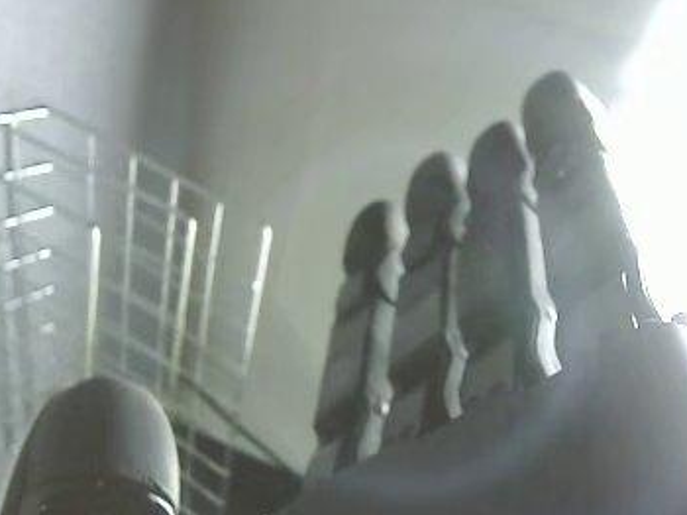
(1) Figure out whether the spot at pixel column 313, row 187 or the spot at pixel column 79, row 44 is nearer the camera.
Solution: The spot at pixel column 79, row 44.
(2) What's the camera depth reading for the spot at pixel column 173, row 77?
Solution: About 0.465m.
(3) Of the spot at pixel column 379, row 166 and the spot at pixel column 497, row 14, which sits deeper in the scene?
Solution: The spot at pixel column 379, row 166.
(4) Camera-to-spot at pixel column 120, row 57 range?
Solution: About 0.416m.
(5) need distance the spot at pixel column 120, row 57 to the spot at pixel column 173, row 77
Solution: About 0.052m.
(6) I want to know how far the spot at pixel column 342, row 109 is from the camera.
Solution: About 0.475m.
